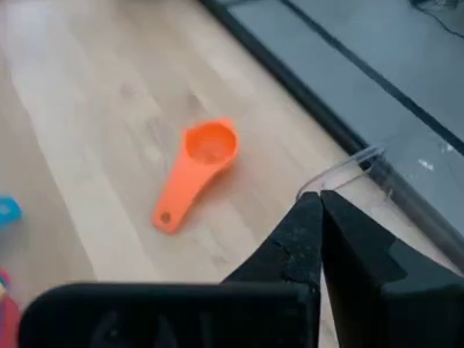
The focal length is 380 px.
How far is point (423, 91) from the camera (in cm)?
197.1
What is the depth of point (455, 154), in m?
1.697
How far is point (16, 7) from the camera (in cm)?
56.3
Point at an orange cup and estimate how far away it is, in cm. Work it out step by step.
Location: (210, 144)
Opposite edges: (152, 216), (230, 121)
Size in pixels = sqrt((230 - 152)^2 + (216 - 121)^2) = 123 px
Actual size: about 13.0 cm
Depth = focal length * actual size / size in pixels = 380 * 13.0 / 123 = 40.2 cm
